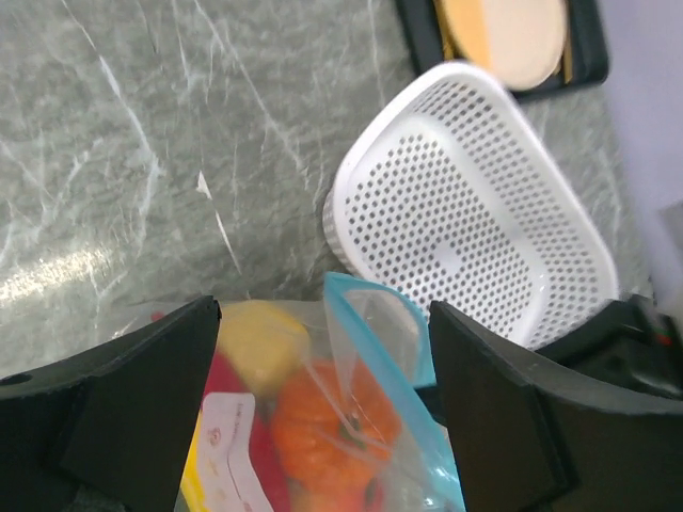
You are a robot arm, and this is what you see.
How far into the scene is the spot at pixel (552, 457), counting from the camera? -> Depth: 65 millimeters.
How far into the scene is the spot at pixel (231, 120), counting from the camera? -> Depth: 375 millimeters.
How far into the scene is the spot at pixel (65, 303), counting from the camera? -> Depth: 318 millimeters.
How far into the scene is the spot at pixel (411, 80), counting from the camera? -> Depth: 461 millimeters.
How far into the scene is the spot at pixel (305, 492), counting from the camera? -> Depth: 241 millimeters.
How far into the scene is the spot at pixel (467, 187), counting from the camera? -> Depth: 489 millimeters.
